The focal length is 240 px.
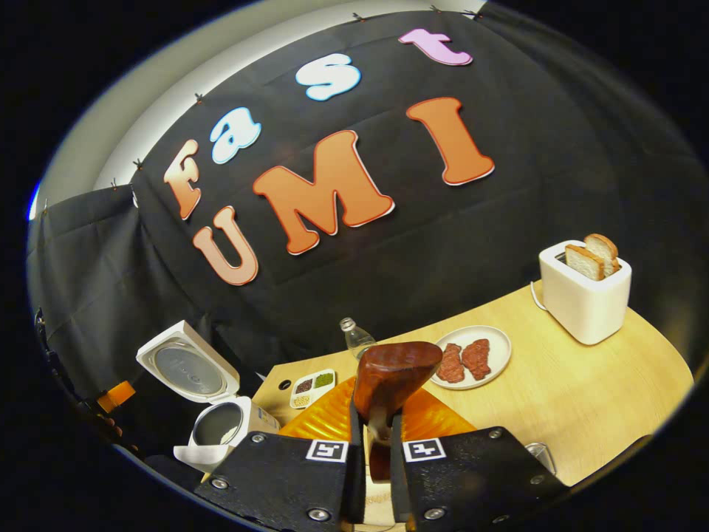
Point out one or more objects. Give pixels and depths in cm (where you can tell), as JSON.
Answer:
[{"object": "white plate", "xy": [500, 353], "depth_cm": 41.4}, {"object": "wooden spoon", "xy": [391, 377], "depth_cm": 7.6}, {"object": "small clear bottle", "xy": [356, 338]}]

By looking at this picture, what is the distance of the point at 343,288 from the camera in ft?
2.51

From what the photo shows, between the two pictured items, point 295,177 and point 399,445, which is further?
point 295,177

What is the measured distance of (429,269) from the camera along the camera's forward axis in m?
0.68

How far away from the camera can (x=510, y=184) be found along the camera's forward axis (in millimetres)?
532

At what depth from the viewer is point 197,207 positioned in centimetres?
77.0

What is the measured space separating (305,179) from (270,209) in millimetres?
159

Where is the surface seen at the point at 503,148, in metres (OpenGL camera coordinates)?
(0.410, 0.384, -0.497)

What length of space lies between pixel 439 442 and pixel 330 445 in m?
0.04

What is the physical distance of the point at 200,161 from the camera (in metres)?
0.70

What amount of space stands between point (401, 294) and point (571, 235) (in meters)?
0.62

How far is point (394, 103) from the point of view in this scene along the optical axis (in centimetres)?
52.1

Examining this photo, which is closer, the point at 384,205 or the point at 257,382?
the point at 384,205

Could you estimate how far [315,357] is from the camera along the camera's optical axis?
841 millimetres

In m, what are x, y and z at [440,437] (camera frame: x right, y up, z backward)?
(0.031, -0.073, -0.063)

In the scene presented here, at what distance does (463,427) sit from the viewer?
0.07 meters

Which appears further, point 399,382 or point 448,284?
point 448,284

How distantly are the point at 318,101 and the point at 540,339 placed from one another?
0.93 meters
